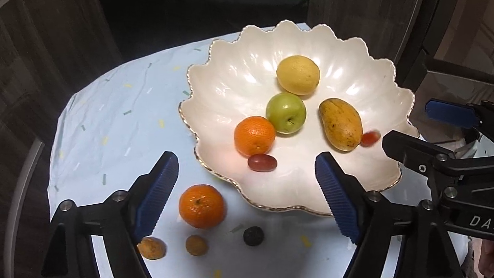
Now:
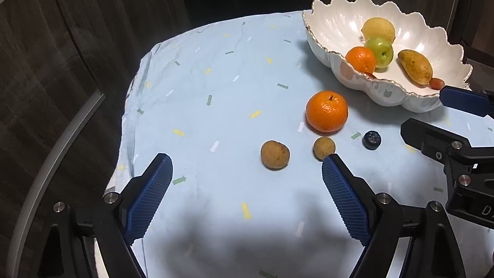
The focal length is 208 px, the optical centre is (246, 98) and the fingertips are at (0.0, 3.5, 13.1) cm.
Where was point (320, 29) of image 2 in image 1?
[220, 79]
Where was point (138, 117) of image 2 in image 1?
[56, 194]
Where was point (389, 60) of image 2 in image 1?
[299, 124]
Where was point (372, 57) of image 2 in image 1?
[269, 131]
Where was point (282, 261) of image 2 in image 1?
out of view
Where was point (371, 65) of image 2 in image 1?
[264, 143]
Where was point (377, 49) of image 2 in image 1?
[279, 117]
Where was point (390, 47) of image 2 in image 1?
[301, 109]
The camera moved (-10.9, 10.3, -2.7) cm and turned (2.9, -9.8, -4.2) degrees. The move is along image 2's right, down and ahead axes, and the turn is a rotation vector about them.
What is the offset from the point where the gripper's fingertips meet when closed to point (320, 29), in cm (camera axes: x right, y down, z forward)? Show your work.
In image 1: (220, 79)
Lens distortion: too large to triangulate
Estimated depth ≈ 30.5 cm
Right of the camera ≈ 11.9 cm
Down from the camera ≈ -11.1 cm
Offset = (right, down, depth) − fingertips = (11.9, -11.1, 30.5) − (0.0, 3.5, 13.1) = (11.9, -14.6, 17.4) cm
If I closed now, would that point be between the fingertips? no
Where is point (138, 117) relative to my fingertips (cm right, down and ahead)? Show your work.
In image 1: (56, 194)
Lens distortion: too large to triangulate
Estimated depth ≈ 24.5 cm
Right of the camera ≈ -14.1 cm
Down from the camera ≈ 2.4 cm
Offset = (right, down, depth) − fingertips = (-14.1, 2.4, 24.5) − (0.0, 3.5, 13.1) = (-14.1, -1.1, 11.4) cm
If I closed now, would that point be between the fingertips? no
